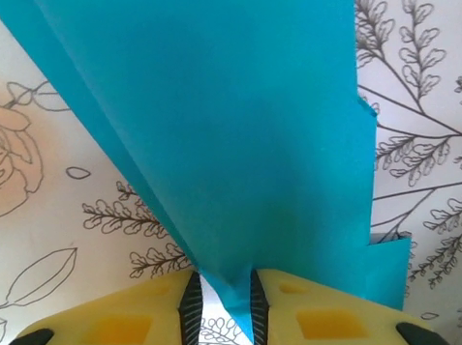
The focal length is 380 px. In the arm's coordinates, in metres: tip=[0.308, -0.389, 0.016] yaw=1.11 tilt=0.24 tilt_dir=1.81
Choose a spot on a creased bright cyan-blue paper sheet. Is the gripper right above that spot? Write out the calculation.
Creased bright cyan-blue paper sheet: at (193, 36)
Where the gripper would land: (224, 285)
Offset right in the picture ≈ -0.005 m
Offset up in the picture ≈ 0.060 m
Picture right, in the arm's axes = (cos(yaw), sin(yaw)) = (cos(1.11), sin(1.11)) = (0.445, 0.896)
Picture up, in the arm's axes = (-sin(yaw), cos(yaw)) = (-0.896, 0.445)
Move = offset right · picture right + offset up · picture up = -0.005 · (0.445, 0.896) + 0.060 · (-0.896, 0.445) = (-0.056, 0.022) m
Goal = tip + move = (0.308, -0.389) + (-0.056, 0.022) = (0.252, -0.367) m
Length of the move = √((-0.056)² + 0.022²) = 0.060 m
Lined up (within 0.02 m)? 0.060 ≥ 0.02, so no
